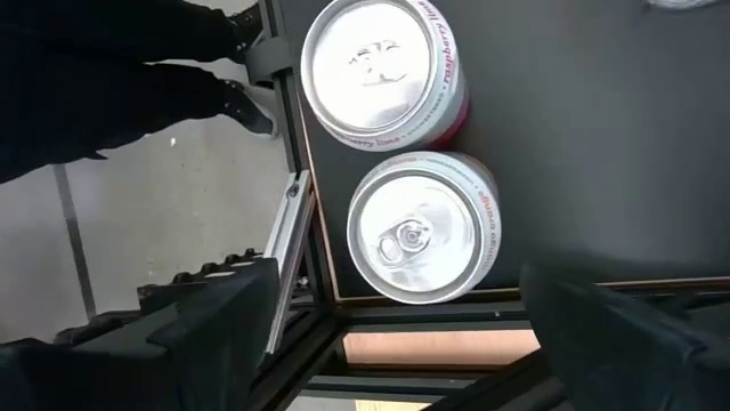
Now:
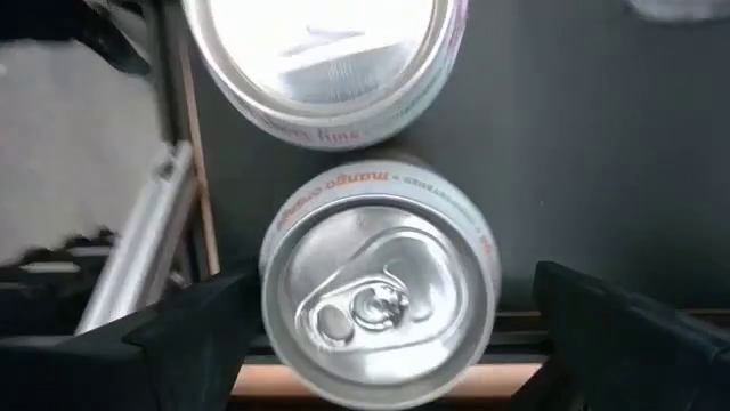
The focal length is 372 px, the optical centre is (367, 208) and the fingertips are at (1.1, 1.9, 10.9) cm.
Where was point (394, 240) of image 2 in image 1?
[421, 196]
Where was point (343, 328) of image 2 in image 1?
[395, 252]
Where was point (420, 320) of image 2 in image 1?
[442, 244]
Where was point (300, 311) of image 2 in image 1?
[369, 243]
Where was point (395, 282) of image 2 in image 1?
[422, 220]
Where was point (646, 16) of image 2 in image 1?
[666, 7]
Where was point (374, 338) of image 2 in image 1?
[415, 258]
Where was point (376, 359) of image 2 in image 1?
[418, 271]
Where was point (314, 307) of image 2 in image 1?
[376, 240]
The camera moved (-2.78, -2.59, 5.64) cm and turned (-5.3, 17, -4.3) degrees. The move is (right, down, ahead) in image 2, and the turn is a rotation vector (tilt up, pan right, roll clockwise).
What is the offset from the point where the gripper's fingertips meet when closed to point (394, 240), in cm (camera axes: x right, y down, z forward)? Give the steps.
Same point in image 1: (421, 196)
Lens distortion: small
With the camera's turn undone = (421, 196) rotated by (5.3, -17, 4.3) degrees = (312, 161)
Shift in x = 312 - 394 = -82 px
Pixels from centre = 312 - 367 = -55 px
Depth = (focal length · move right - pixels from centre · move ahead) / shift = (372 · (-2.78) - (-55) · 5.64) / (-82) = (-1034.16 - (-310.2)) / (-82) = -723.96 / (-82) = 8.8 cm
Right of the camera = (x - centre x) · depth / focal length = (394 - 367) · 8.8 / 372 = 0.6 cm
Down from the camera = (y - centre y) · depth / focal length = (240 - 208) · 8.8 / 372 = 0.8 cm
From the fingertips = (right, down, depth) - fingertips = (0.6, 0.8, 8.8) - (1.1, 1.9, 10.9) = (-0.5, -1.1, -2.1) cm
Between the fingers? maybe
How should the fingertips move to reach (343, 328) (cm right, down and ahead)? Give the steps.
Same point in image 1: (395, 252)
Lens distortion: small
With the camera's turn undone = (395, 252) rotated by (5.3, -17, 4.3) degrees = (281, 216)
Shift in y = 216 - 328 = -112 px
Pixels from centre = 216 - 208 = 8 px
Depth = (focal length · move down - pixels from centre · move ahead) / shift = (372 · (-2.59) - 8 · 5.64) / (-112) = (-963.48 - 45.12) / (-112) = -1008.6 / (-112) = 9.0 cm
Right of the camera = (x - centre x) · depth / focal length = (343 - 367) · 9.0 / 372 = -0.6 cm
Down from the camera = (y - centre y) · depth / focal length = (328 - 208) · 9.0 / 372 = 2.9 cm
From the fingertips = (right, down, depth) - fingertips = (-0.6, 2.9, 9.0) - (1.1, 1.9, 10.9) = (-1.7, 1.0, -1.9) cm
Between the fingers? yes
